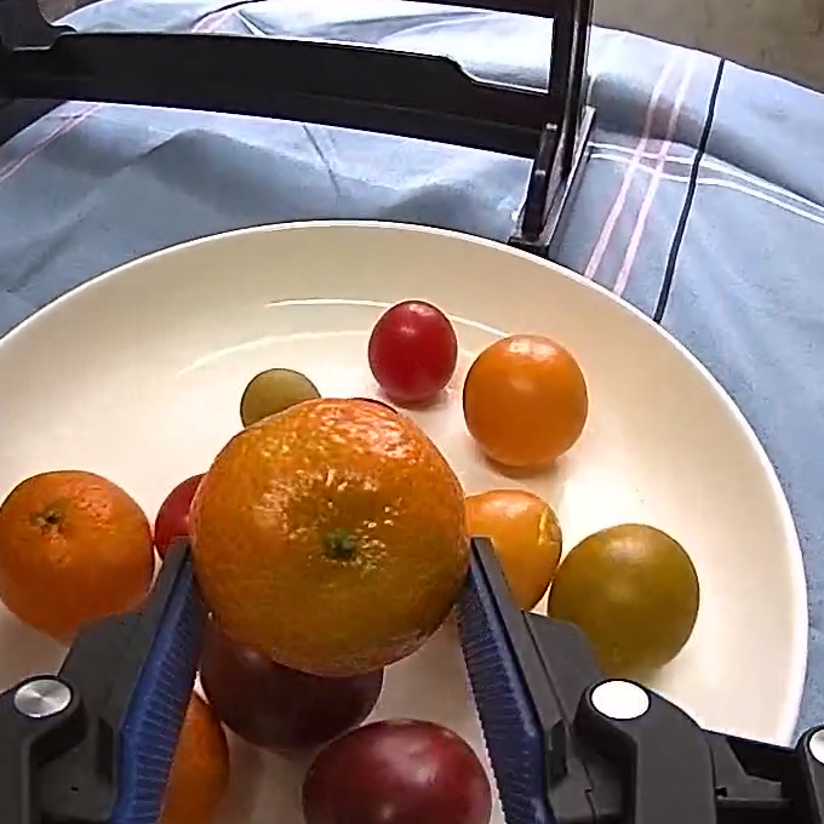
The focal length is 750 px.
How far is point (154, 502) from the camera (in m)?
0.222
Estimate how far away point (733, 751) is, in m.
0.069
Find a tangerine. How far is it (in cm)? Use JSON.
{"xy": [326, 537], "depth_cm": 9.9}
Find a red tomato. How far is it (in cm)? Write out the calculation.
Position in the image: (413, 345)
Opposite edges: (368, 352), (457, 352)
Size in pixels = 457 − 368 = 89 px
Actual size ≈ 2.8 cm
Distance from the camera = focal length × actual size / size in pixels = 750 × 2.8 / 89 = 23.6 cm
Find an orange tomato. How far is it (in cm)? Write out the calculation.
Position in the image: (521, 389)
Opposite edges: (484, 350), (567, 450)
Size in pixels = √((567 − 484)² + (450 − 350)²) = 130 px
Actual size ≈ 3.8 cm
Distance from the camera = focal length × actual size / size in pixels = 750 × 3.8 / 130 = 21.9 cm
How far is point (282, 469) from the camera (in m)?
0.105
